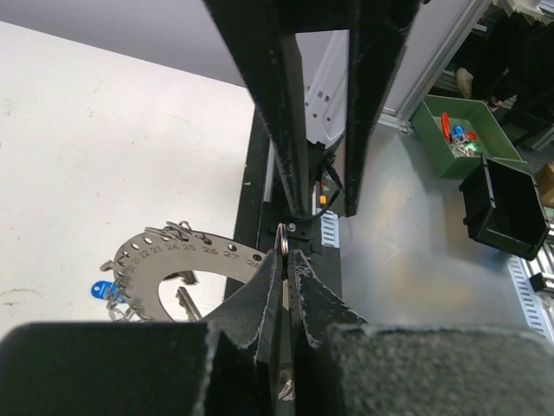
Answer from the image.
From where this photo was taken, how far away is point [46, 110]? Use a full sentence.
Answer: As far as I can tell, point [46, 110] is 60.4 cm from the camera.
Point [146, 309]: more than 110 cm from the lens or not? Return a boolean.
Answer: false
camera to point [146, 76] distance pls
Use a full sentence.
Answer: From where the picture was taken, point [146, 76] is about 71.2 cm away.
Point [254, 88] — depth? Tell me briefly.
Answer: Point [254, 88] appears at a camera distance of 12.5 cm.
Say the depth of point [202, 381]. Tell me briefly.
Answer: Point [202, 381] appears at a camera distance of 3.1 cm.
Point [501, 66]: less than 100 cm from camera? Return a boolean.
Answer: false
